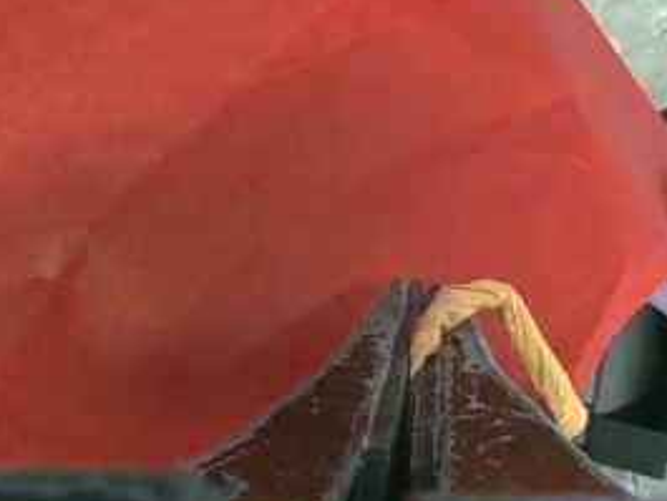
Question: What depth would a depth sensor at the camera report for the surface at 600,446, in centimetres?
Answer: approximately 28.7 cm

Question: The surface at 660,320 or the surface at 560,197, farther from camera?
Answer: the surface at 660,320

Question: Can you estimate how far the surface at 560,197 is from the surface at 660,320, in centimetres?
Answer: approximately 10.4 cm

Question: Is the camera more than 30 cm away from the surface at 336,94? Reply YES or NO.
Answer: NO

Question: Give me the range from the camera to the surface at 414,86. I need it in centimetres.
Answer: approximately 18.6 cm

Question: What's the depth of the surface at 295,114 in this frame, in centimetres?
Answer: approximately 18.2 cm

